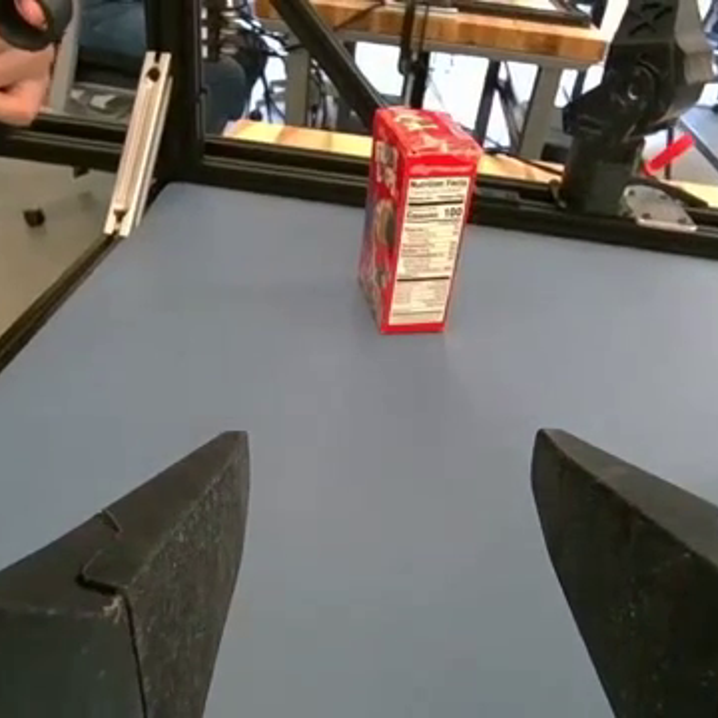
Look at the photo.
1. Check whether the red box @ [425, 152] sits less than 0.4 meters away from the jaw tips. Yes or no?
yes
